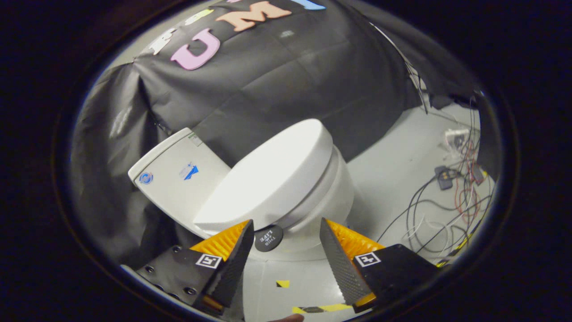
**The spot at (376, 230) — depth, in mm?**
About 388 millimeters.

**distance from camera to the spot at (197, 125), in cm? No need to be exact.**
About 67 centimeters.

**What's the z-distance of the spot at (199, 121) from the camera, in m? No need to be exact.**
About 0.66 meters.

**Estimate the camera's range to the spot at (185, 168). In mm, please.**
About 438 millimeters.

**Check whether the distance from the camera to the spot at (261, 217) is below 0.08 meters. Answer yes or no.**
No.

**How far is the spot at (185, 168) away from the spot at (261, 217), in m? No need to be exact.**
About 0.45 meters.

